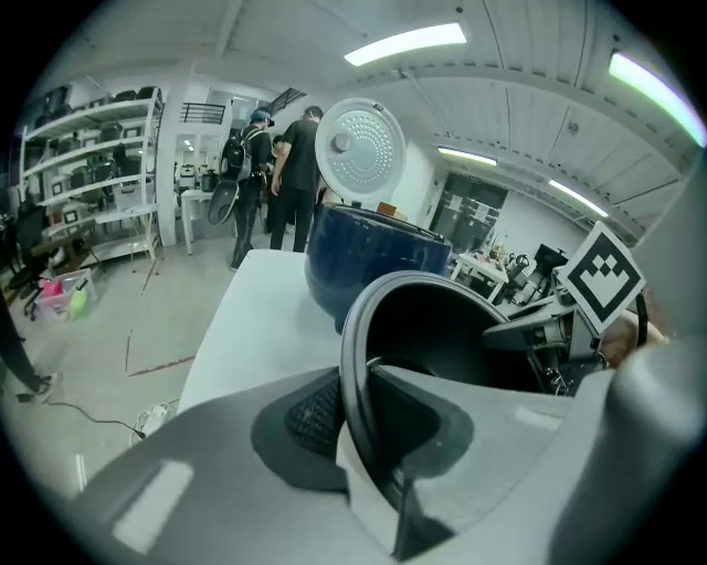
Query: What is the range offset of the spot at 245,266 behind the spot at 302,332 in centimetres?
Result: 13.3
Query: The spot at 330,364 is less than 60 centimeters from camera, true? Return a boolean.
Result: true
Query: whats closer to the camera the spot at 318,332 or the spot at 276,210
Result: spot at 318,332
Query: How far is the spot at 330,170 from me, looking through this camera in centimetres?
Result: 33.5
